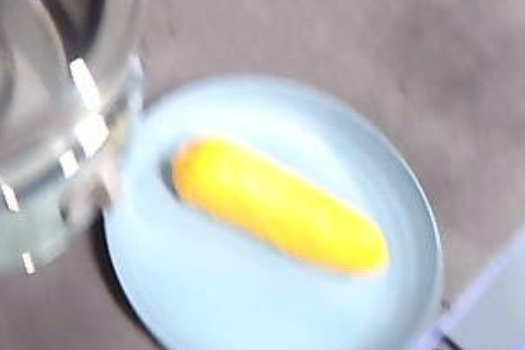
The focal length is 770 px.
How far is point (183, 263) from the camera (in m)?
0.428
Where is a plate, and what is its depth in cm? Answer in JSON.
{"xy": [275, 328], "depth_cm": 42.5}
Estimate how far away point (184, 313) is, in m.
0.416
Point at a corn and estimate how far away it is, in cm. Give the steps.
Pixel: (219, 175)
Endpoints: (176, 155), (388, 261)
Size in the image = sqrt((388 - 176)^2 + (261 - 155)^2) = 237 px
Physical size ≈ 13.6 cm
Distance = focal length * physical size / size in the image = 770 * 13.6 / 237 = 44.2 cm
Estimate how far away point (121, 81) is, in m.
0.327
